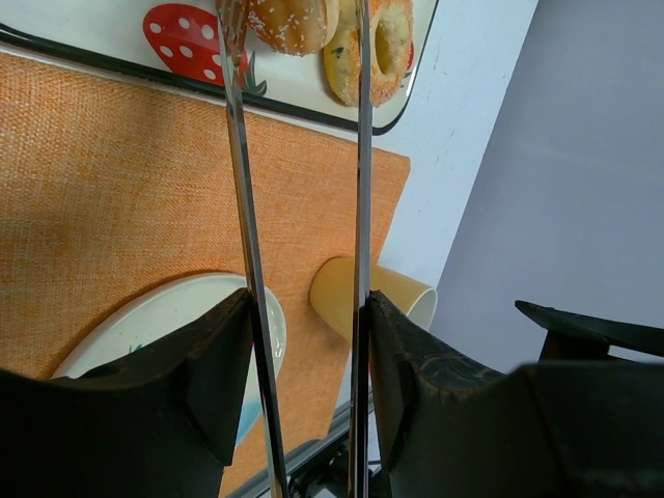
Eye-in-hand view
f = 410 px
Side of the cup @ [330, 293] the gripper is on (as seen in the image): left
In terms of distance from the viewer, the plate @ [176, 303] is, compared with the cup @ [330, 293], closer.
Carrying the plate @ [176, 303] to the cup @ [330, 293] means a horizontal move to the right in the frame.
